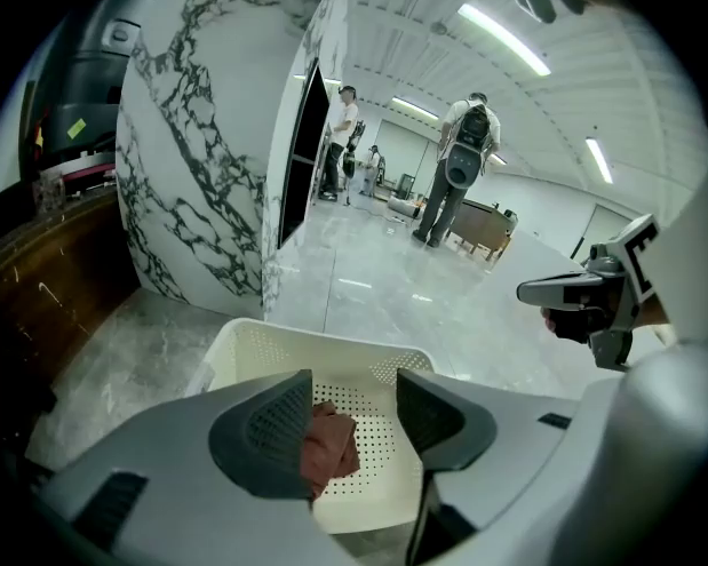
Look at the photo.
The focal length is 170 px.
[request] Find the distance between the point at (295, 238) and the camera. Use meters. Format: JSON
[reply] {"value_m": 0.578}
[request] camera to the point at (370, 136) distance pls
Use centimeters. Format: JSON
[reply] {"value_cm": 424.7}
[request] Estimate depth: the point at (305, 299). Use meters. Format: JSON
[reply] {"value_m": 0.532}
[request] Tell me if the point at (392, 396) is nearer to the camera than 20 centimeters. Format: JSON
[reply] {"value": false}
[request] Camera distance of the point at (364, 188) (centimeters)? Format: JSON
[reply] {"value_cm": 494.3}
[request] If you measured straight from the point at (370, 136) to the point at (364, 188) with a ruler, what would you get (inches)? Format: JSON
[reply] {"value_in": 63.3}
